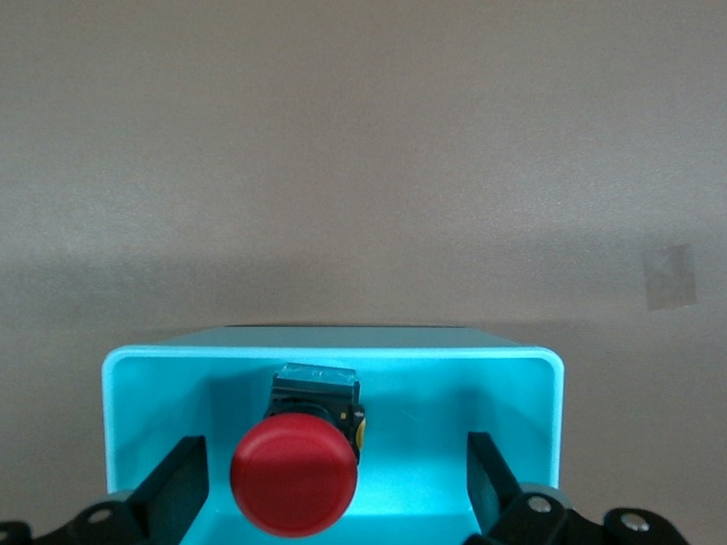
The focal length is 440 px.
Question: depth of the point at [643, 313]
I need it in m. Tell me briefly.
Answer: 0.210 m, roughly.

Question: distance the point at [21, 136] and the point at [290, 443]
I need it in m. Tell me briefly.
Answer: Close to 0.184 m.

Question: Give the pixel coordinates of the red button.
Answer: [293, 475]

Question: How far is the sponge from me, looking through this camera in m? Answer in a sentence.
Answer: The camera can't see the sponge from here.

